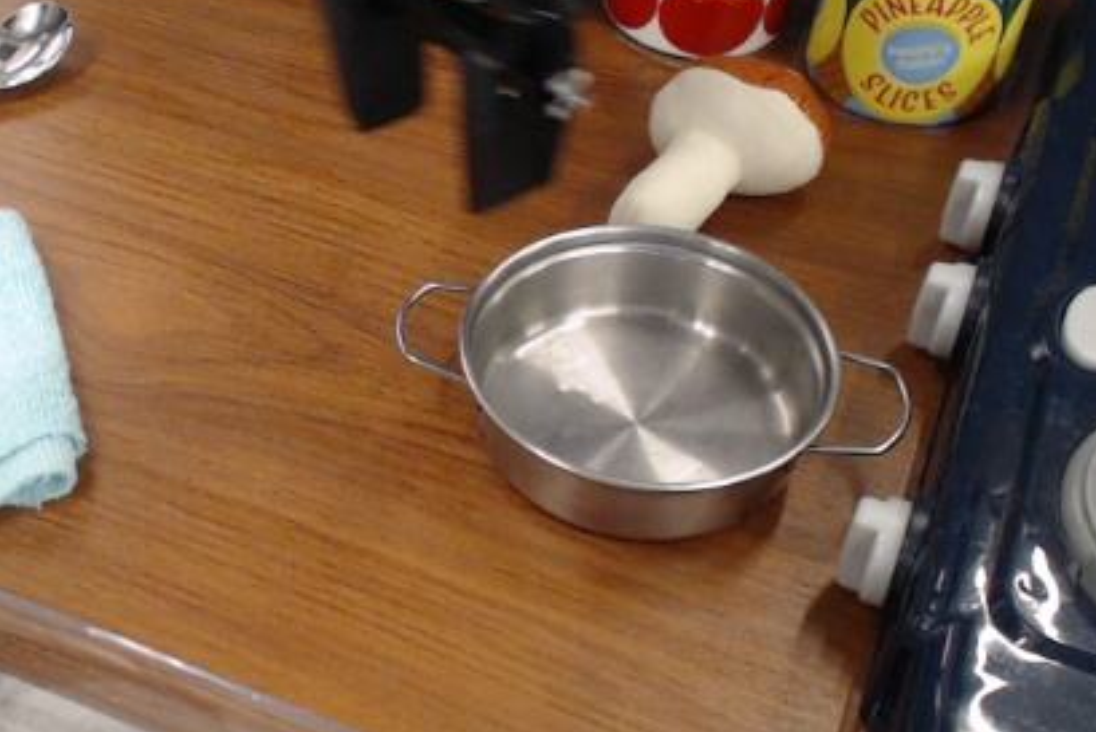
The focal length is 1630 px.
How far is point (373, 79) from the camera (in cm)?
46.6
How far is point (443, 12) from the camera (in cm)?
42.4
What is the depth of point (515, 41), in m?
0.398
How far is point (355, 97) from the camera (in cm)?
46.6
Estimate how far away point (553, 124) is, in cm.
42.5
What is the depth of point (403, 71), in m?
0.471
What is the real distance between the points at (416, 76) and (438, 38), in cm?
4.6
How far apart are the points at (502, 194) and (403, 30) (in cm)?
6.4
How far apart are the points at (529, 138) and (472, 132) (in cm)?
2.0
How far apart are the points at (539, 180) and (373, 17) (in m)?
0.067
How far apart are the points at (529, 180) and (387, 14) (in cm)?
6.5
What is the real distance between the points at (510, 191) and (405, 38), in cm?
6.3
